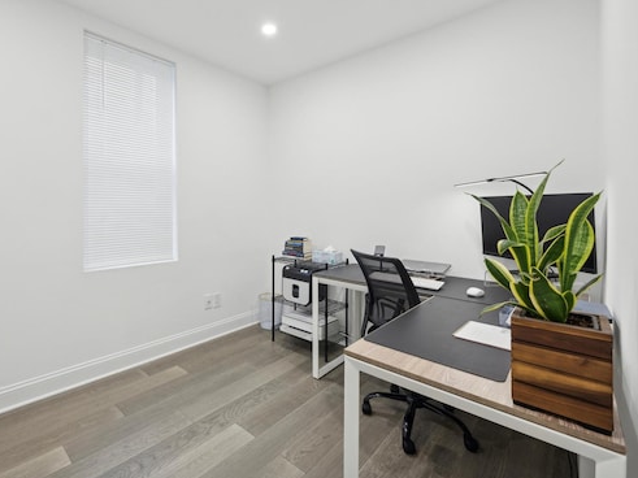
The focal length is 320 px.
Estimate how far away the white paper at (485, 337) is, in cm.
133.3
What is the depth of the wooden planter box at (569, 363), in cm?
79.5
